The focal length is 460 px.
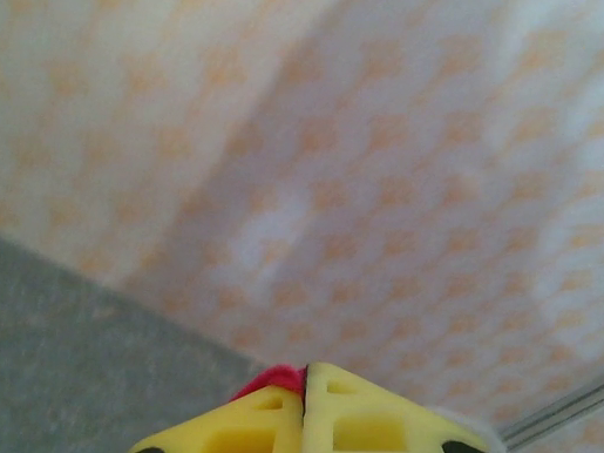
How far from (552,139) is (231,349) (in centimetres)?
60.2

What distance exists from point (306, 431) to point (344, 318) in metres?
0.741

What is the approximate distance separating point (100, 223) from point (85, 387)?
0.226 m

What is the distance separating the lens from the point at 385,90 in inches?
22.08

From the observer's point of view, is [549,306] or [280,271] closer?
[280,271]

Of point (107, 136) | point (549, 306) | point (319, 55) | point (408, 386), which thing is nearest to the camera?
point (319, 55)

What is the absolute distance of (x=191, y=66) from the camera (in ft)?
1.765

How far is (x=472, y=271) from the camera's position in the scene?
73.8cm

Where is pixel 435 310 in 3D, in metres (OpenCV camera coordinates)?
(0.227, 0.142, 0.788)

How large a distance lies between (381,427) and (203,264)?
2.182 feet

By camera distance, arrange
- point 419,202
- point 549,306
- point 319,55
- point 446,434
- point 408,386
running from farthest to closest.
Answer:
point 408,386, point 549,306, point 419,202, point 319,55, point 446,434

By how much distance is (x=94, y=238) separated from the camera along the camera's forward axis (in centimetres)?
68.2

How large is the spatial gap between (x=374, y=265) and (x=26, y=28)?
1.818ft

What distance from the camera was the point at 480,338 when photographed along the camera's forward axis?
2.733 feet

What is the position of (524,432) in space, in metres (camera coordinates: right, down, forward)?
(0.469, 0.433, 0.973)

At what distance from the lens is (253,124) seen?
0.583 metres

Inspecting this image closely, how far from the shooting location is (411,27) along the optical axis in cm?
51.7

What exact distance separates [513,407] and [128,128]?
91.3 centimetres

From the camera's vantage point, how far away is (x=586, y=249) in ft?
2.342

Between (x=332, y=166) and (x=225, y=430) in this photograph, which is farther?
(x=332, y=166)

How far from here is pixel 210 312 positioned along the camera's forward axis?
0.775m

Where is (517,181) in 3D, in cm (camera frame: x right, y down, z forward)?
(30.0, -6.3, 64.1)

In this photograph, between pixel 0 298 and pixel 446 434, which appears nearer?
pixel 446 434
